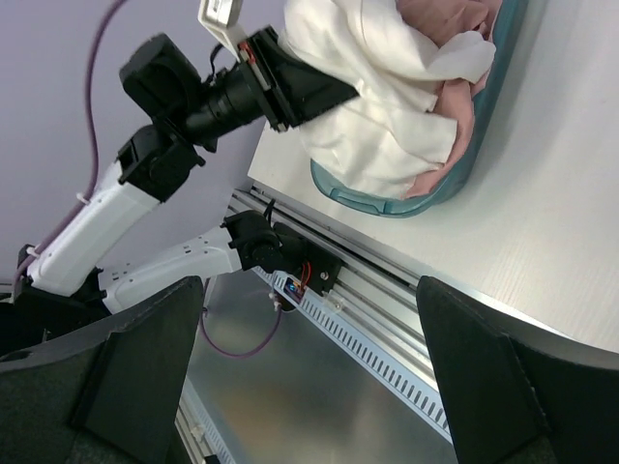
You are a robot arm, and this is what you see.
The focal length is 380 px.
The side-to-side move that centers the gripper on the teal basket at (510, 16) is 20.9 centimetres right.
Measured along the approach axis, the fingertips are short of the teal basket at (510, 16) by 34.6 centimetres.
